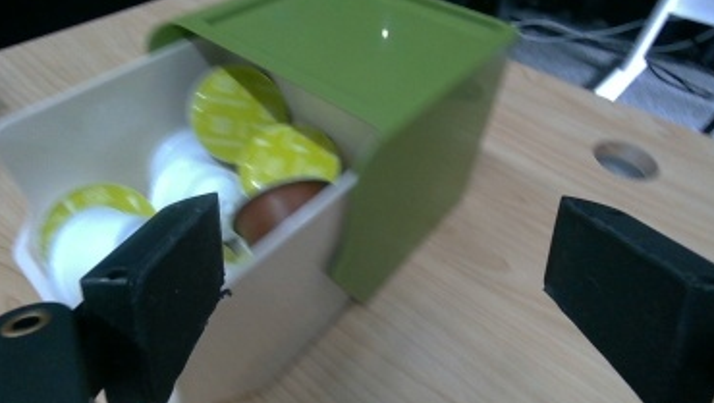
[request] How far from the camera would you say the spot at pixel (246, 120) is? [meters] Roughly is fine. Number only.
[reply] 0.23
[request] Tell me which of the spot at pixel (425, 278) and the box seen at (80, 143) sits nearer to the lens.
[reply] box seen at (80, 143)
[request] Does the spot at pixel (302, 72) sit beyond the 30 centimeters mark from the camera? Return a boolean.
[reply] false
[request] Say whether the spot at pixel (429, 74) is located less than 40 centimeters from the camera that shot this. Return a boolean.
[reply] true
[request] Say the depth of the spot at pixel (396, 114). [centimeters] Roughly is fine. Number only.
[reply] 16
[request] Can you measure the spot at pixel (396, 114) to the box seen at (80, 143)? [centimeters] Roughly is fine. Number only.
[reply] 16
